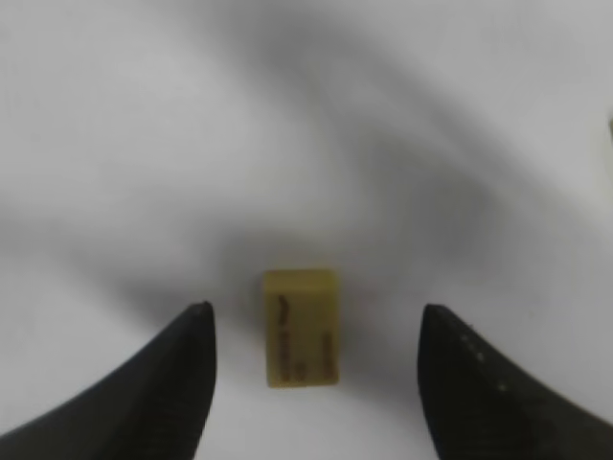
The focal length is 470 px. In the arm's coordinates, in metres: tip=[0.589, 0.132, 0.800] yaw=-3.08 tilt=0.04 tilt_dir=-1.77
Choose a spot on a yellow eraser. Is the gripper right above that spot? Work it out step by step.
Yellow eraser: at (301, 297)
Where the gripper would land: (314, 313)
Offset right in the image: about -0.004 m
Offset up in the image: about 0.005 m
Image right, in the arm's axes = (cos(yaw), sin(yaw)) = (cos(-3.08), sin(-3.08)) = (-0.998, -0.062)
Image up, in the arm's axes = (-sin(yaw), cos(yaw)) = (0.062, -0.998)
Move = offset right * image right + offset up * image up = -0.004 * (-0.998, -0.062) + 0.005 * (0.062, -0.998) = (0.004, -0.005) m
New position = tip + move = (0.589, 0.132) + (0.004, -0.005) = (0.593, 0.127) m
Length of the move = sqrt(0.004^2 + (-0.005)^2) = 0.006 m
Lined up (within 0.02 m)? 0.006 < 0.02, so yes
